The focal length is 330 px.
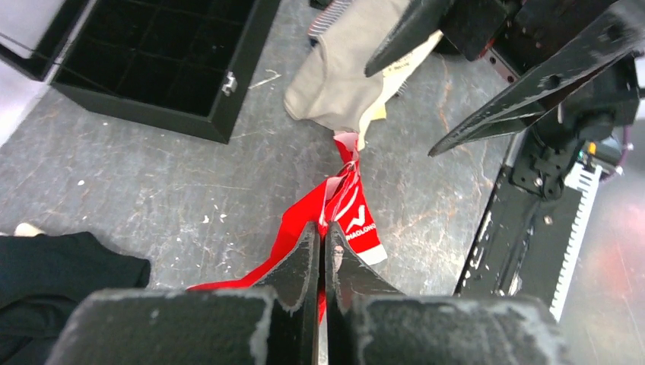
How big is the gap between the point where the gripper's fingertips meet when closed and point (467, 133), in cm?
12.4

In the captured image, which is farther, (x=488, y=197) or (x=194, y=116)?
(x=488, y=197)

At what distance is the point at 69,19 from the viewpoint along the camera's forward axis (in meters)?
0.470

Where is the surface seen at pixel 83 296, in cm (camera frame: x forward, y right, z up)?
(40.1, -30.1, -14.0)

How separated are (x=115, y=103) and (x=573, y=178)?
2.166ft

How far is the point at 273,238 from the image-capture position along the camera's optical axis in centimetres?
45.9

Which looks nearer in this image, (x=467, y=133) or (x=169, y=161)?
(x=467, y=133)

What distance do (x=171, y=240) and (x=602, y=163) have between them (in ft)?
2.081

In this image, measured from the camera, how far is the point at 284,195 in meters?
0.476

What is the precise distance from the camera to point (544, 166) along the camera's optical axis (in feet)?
1.537

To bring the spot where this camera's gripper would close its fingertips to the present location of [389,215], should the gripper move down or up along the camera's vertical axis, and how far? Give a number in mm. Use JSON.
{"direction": "down", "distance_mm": 27}

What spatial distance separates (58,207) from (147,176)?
13.4cm

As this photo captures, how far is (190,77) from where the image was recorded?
47.3 cm

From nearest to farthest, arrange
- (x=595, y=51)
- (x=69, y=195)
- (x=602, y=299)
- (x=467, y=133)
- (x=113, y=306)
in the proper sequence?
(x=113, y=306)
(x=595, y=51)
(x=467, y=133)
(x=602, y=299)
(x=69, y=195)

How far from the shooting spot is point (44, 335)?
38.5 centimetres

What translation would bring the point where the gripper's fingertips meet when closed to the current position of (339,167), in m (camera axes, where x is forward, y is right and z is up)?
(0.338, 0.020, 0.042)

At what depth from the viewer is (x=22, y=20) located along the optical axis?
0.439 m

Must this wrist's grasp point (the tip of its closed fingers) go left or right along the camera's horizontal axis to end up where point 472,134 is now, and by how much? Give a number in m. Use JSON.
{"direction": "right", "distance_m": 0.101}

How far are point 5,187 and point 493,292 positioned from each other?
2.349 ft

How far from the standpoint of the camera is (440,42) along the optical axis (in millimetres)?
509

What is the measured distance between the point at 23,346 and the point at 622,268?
762mm

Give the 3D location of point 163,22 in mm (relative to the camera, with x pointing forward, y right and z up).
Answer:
(499, -251, 247)

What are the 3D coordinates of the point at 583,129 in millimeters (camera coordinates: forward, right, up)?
(381, 299, 63)

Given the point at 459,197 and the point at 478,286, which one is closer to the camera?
the point at 478,286

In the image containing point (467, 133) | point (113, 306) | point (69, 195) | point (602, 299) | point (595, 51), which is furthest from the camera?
point (69, 195)

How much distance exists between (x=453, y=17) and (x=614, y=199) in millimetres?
411

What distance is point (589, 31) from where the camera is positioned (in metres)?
0.166
